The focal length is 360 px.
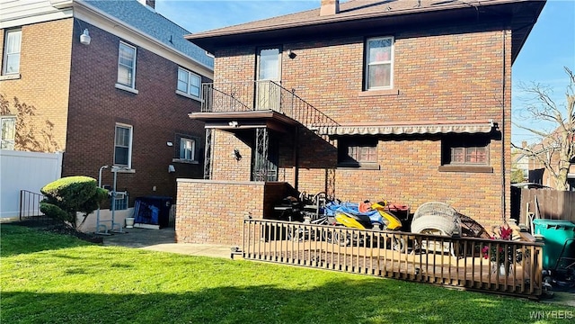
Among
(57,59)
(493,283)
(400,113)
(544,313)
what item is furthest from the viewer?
(57,59)

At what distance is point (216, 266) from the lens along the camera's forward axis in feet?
23.0

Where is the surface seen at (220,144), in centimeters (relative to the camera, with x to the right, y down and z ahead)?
(-226, -59, 1205)

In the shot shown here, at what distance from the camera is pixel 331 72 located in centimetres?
1098

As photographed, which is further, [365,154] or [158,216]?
[158,216]

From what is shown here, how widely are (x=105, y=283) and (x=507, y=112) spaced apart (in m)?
9.79

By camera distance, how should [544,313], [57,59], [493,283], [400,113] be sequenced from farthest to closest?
[57,59] → [400,113] → [493,283] → [544,313]

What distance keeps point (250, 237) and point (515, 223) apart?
20.6ft

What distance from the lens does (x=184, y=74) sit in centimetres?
1747

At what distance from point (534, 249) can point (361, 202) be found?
4982 mm

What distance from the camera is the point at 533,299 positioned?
558 cm

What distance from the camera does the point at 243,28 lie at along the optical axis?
454 inches

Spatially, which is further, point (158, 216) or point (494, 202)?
point (158, 216)

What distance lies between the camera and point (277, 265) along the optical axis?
7309mm

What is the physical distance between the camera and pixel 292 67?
37.5 feet

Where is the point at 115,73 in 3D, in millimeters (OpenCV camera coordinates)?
(-6511, -3349, 13516)

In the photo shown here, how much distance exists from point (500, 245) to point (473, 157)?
4128 mm

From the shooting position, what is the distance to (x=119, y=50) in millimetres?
13758

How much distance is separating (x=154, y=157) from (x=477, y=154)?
1238 centimetres

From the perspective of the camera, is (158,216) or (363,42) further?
(158,216)

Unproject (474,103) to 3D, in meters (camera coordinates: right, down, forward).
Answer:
(4.95, -1.53, 9.45)

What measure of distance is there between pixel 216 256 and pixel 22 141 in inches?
359

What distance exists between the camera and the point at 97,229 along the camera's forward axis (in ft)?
36.7
